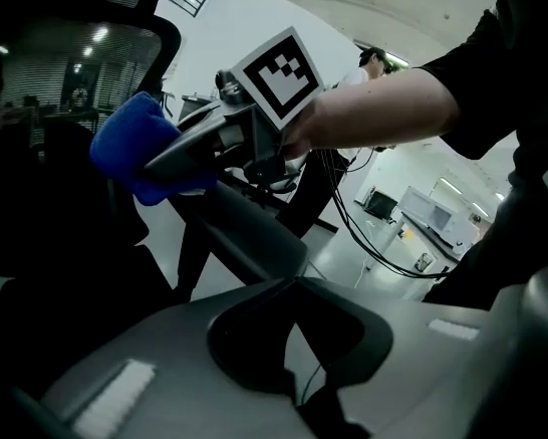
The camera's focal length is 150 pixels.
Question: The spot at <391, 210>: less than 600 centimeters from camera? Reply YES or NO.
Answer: YES

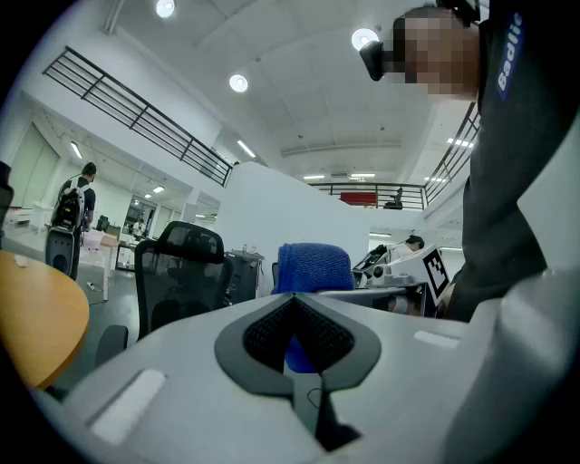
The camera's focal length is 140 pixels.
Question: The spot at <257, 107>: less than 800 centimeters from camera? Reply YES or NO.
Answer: YES

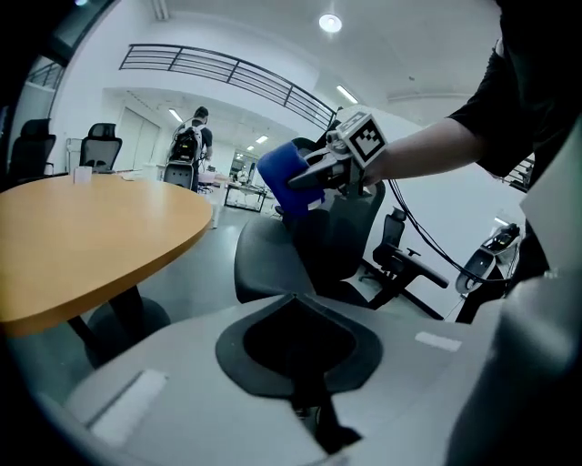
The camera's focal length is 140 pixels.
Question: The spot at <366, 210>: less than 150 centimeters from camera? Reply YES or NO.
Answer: YES

